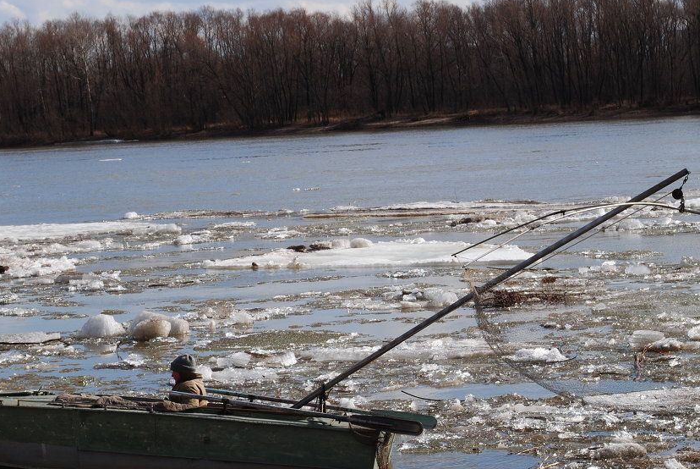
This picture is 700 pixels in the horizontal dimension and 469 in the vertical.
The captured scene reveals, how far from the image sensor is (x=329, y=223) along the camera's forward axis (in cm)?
5060

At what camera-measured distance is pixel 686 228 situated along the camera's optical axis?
133 feet

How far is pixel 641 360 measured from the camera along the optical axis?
2087 centimetres

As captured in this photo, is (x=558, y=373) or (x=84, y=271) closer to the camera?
(x=558, y=373)

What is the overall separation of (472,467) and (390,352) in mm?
7415

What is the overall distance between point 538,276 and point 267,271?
6.57m

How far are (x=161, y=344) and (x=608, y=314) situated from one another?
5208 mm

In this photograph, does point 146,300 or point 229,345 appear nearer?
point 229,345

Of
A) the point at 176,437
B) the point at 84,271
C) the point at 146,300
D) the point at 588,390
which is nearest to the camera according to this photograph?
the point at 176,437

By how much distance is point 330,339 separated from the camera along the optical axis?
963 inches

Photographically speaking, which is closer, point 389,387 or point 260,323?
point 389,387

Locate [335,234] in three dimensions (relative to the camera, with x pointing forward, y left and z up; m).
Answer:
(46.32, 0.32, 0.01)

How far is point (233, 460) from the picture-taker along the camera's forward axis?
15.1m

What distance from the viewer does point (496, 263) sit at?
106 feet

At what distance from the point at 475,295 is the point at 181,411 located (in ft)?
10.7

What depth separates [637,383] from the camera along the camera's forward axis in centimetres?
1952

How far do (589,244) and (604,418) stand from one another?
68.0 ft

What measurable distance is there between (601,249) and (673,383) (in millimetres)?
17416

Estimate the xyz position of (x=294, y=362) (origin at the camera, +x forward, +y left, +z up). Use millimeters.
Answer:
(22405, 573, -1326)

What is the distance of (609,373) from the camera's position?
66.1 ft

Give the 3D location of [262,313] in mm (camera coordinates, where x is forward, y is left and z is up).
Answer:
(28345, 1146, -1035)

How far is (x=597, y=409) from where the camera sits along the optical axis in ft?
59.5

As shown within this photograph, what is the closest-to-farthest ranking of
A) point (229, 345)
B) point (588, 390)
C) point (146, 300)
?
point (588, 390), point (229, 345), point (146, 300)
